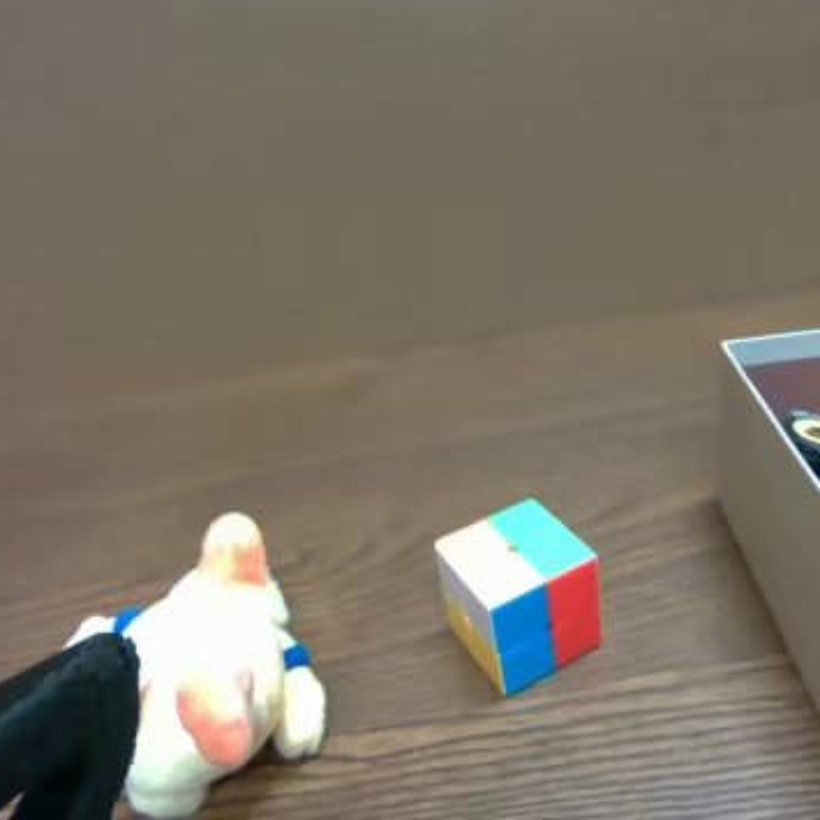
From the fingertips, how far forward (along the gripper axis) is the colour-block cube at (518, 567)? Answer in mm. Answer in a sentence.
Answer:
Along the gripper's pointing direction, the colour-block cube at (518, 567) lies ahead of the fingertips by 163 mm.
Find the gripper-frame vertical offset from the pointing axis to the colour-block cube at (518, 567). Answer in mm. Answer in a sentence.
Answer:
In the end effector's frame, the vertical correction needed to align with the colour-block cube at (518, 567) is 112 mm down.
